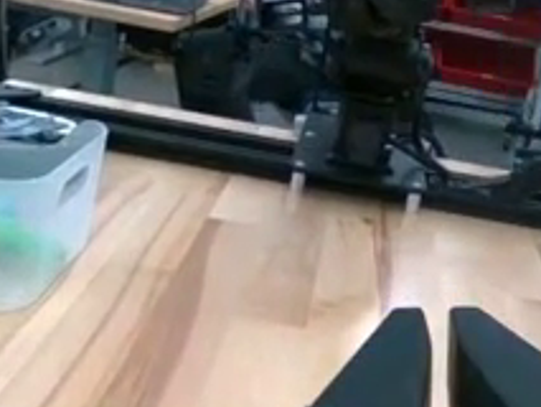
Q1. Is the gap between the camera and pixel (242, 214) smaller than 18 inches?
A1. No

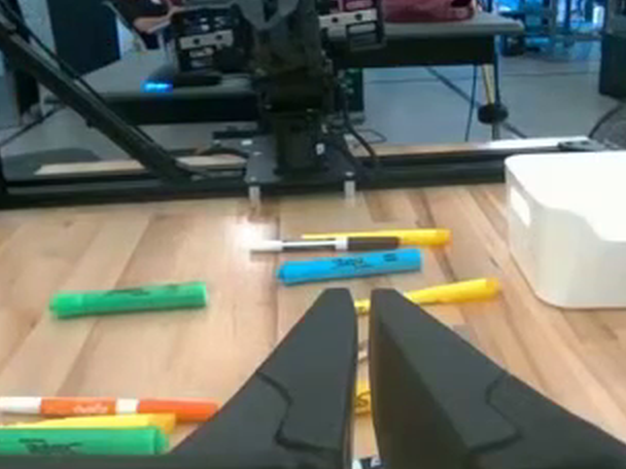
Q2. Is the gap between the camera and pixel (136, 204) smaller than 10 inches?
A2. No

